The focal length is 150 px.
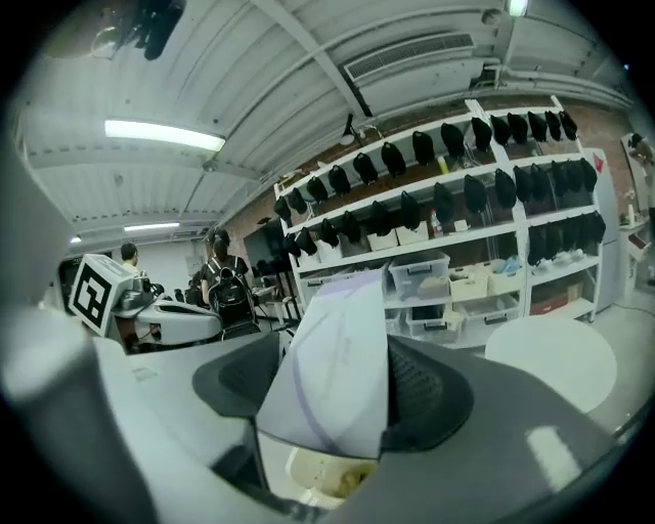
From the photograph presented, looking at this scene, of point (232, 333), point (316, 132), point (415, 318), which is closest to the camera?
point (232, 333)

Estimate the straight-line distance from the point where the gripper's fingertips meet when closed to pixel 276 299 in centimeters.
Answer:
238.8

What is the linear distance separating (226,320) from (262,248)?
4.664 ft

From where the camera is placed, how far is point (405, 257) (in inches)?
55.44

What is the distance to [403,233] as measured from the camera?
1161 millimetres

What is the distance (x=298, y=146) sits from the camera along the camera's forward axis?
2.18 m

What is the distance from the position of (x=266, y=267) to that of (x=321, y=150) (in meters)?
1.93

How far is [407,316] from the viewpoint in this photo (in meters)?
1.14

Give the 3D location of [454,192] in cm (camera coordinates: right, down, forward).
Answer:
(126.6, -71.0, 123.3)

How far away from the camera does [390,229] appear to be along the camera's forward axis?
1112mm

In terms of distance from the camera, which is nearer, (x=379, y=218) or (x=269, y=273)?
(x=379, y=218)

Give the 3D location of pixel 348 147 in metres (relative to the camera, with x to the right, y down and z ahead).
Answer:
(0.255, -1.527, 1.769)

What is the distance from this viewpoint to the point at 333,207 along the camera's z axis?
6.541ft

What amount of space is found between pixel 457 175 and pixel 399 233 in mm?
609

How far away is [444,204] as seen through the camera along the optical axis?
831 mm

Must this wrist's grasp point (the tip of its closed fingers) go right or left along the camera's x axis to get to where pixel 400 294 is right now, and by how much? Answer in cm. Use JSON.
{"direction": "right", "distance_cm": 55.8}

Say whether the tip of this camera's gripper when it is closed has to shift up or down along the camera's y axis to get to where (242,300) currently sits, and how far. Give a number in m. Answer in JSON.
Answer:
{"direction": "down", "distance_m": 0.238}

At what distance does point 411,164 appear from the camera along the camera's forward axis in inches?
54.91

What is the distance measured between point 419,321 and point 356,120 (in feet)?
7.58

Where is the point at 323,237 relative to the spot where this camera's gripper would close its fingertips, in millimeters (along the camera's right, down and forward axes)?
(-37, -268, 1195)

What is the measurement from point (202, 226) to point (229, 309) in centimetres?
463.3

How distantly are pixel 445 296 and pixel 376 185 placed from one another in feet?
4.56

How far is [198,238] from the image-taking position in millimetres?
4475

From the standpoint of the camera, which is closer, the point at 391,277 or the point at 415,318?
the point at 415,318

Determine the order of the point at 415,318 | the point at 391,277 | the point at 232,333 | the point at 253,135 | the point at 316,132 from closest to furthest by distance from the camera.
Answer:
the point at 232,333 < the point at 415,318 < the point at 391,277 < the point at 253,135 < the point at 316,132

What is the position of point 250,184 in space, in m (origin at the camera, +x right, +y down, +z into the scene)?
(-1.622, -1.620, 2.799)

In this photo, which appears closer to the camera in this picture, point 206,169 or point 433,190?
point 433,190
